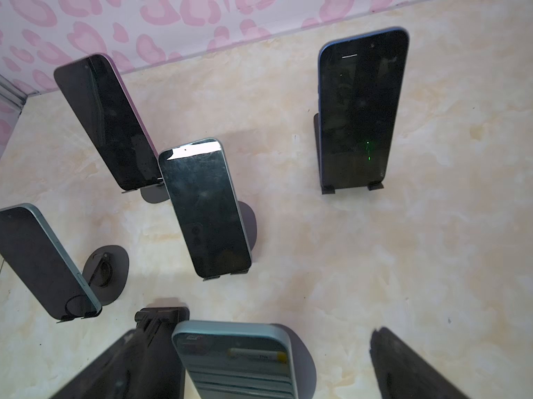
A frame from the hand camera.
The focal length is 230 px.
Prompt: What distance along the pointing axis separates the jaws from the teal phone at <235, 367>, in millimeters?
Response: It's 25 mm.

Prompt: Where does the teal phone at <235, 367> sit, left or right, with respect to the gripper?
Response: It's left for the teal phone at <235, 367>.

